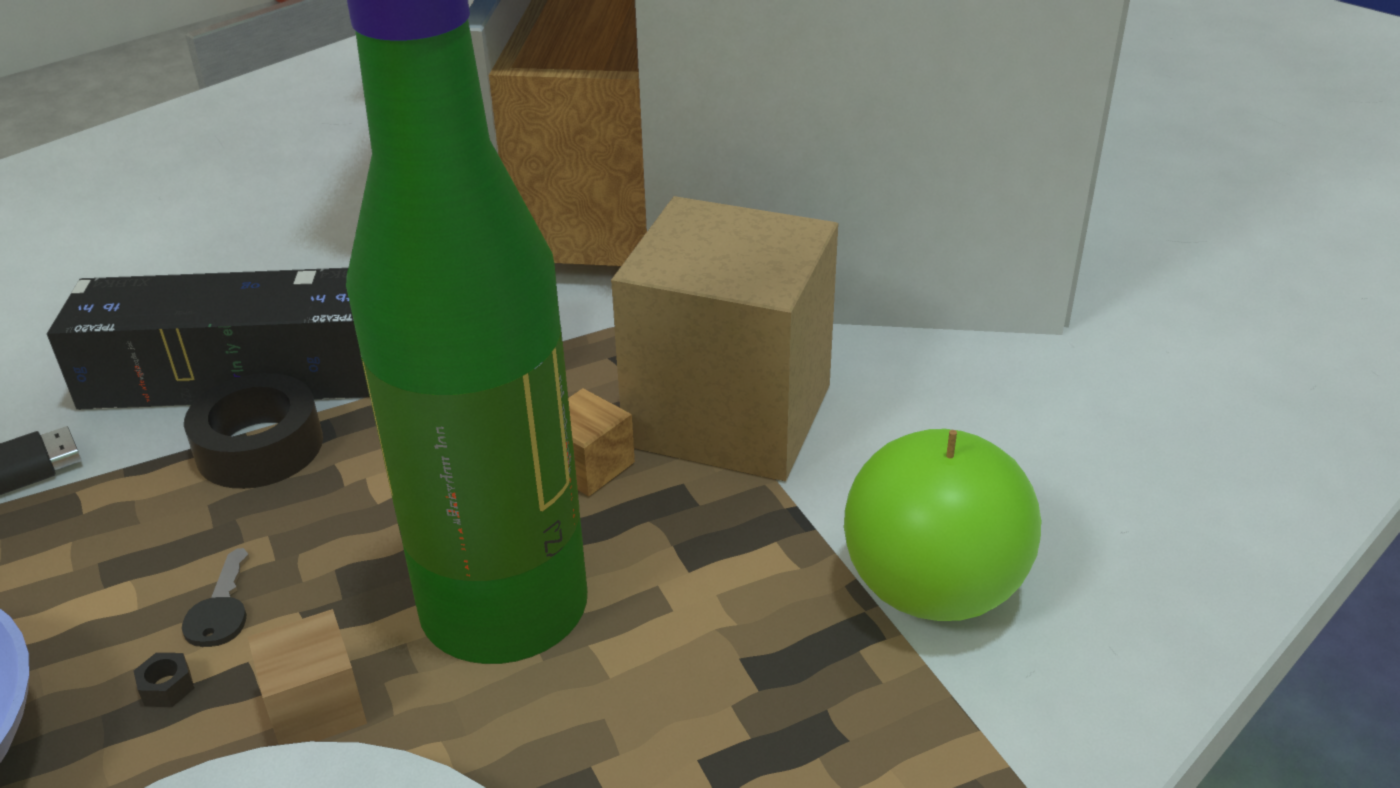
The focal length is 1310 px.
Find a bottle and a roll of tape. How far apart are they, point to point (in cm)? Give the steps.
Bottle: at (462, 348), depth: about 36.3 cm
Roll of tape: at (260, 450), depth: about 50.6 cm
Offset in the image plane: about 10.9 cm
Depth offset = 50.6 - 36.3 = 14.3 cm
Straight-line distance = sqrt(offset in the image plane^2 + depth offset^2) = sqrt(10.9^2 + 14.3^2) = 18.0 cm
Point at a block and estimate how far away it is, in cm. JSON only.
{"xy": [599, 440], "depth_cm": 49.7}
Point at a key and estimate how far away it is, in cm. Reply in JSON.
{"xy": [218, 608], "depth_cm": 46.1}
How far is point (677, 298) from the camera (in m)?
0.48
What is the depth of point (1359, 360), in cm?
56.9
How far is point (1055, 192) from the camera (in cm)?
54.5
